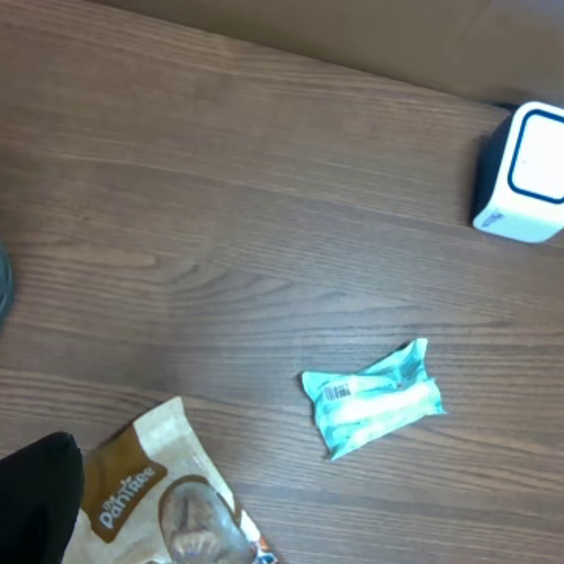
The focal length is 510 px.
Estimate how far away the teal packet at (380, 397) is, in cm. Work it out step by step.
Real size ~ 12.2 cm
Edges: (315, 417), (434, 382)
Size in pixels = sqrt((434 - 315)**2 + (417 - 382)**2) = 124 px
Distance from the camera = focal length * real size / size in pixels = 510 * 12.2 / 124 = 50.2 cm
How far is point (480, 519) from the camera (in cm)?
50.1
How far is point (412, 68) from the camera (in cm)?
56.5
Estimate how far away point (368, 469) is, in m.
0.49
